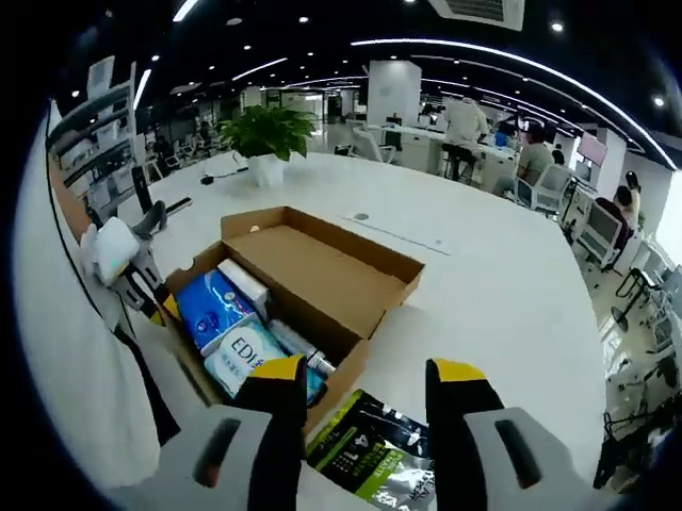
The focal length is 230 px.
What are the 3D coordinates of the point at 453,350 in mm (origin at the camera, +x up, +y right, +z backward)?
(-135, 139, -296)

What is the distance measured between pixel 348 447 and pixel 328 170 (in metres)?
0.961

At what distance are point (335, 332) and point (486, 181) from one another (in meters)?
3.080

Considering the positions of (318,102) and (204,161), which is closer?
(204,161)

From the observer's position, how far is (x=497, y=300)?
37.4cm

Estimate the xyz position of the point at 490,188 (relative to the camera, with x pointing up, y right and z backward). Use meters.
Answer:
(0.960, 1.748, -2.543)

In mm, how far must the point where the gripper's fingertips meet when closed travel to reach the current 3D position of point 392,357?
183

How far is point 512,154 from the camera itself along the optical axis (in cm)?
253.2

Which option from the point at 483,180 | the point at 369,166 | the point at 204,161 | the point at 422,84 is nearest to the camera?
the point at 369,166

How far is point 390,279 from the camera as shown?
0.346m

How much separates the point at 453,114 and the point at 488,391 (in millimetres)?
2796

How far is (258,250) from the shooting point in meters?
0.327

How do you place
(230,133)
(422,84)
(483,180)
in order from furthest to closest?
1. (422,84)
2. (483,180)
3. (230,133)

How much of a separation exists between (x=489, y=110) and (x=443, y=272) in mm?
6028

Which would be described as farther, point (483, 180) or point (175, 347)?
point (483, 180)

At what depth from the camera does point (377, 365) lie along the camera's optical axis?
0.911 ft

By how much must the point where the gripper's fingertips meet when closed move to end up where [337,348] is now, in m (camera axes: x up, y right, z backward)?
(-0.047, -0.038, -0.118)

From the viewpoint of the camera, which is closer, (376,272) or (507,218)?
(376,272)

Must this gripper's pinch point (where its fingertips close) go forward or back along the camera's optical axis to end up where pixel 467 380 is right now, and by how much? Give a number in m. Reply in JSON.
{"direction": "back", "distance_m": 0.048}

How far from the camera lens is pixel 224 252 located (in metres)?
0.333

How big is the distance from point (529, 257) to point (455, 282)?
0.302 metres

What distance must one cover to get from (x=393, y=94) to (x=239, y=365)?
5990mm

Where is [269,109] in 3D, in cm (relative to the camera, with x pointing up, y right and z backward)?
(52.9, -31.7, -60.6)

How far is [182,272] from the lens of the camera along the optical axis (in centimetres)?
27.4

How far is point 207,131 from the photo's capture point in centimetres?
408.6

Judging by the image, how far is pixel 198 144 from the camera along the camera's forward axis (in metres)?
4.007

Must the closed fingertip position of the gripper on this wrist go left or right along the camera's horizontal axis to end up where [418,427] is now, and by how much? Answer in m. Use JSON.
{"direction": "right", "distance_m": 0.057}
